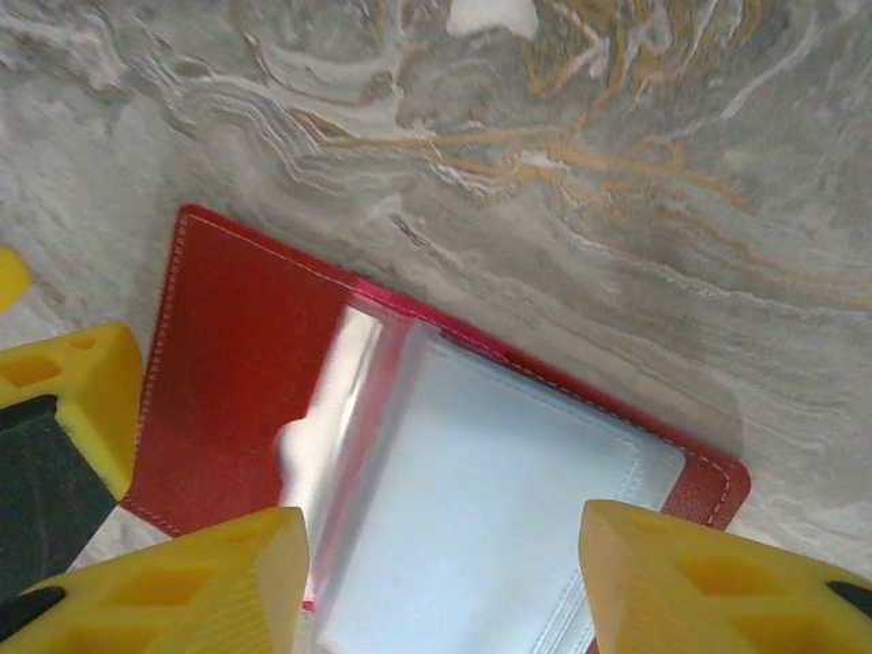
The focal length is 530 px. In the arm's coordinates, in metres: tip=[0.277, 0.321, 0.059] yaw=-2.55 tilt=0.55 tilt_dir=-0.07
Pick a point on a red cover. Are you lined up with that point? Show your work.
Red cover: at (252, 307)
Spot straight below the gripper: (511, 459)
Gap right in the picture ≈ -0.081 m
Gap up in the picture ≈ 0.035 m
Picture right, in the arm's axes = (cos(yaw), sin(yaw)) = (cos(-2.55), sin(-2.55)) = (-0.830, -0.558)
Picture up, in the arm's axes = (-sin(yaw), cos(yaw)) = (0.558, -0.830)
Move = gap right × picture right + gap up × picture up = -0.081 × (-0.830, -0.558) + 0.035 × (0.558, -0.830) = (0.087, 0.016) m
New position = tip + move = (0.277, 0.321) + (0.087, 0.016) = (0.364, 0.337) m
Distance to move = √(0.087² + 0.016²) = 0.088 m
Lined up (within 0.02 m)? 0.088 ≥ 0.02, so no
